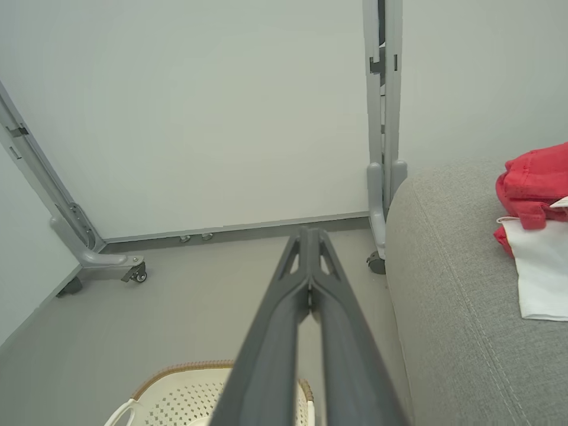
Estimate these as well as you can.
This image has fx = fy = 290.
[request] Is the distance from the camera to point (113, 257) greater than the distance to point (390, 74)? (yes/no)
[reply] Yes
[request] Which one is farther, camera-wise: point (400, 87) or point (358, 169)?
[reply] Point (358, 169)
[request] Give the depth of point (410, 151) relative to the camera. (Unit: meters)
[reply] 0.763 metres
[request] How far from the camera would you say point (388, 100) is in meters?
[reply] 0.704 metres
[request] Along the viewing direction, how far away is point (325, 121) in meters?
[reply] 0.748 metres
